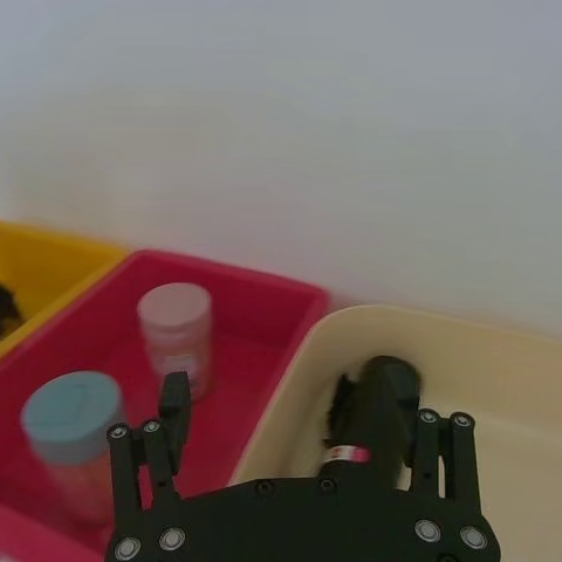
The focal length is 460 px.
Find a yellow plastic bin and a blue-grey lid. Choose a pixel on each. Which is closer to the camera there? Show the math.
Yellow plastic bin: pixel (48, 266), depth ≈ 44.4 cm
Blue-grey lid: pixel (69, 415), depth ≈ 23.9 cm
Compare the depths: 23.9 < 44.4
Answer: blue-grey lid
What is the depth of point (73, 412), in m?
0.24
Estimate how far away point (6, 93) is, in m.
0.40
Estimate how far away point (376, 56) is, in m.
0.28
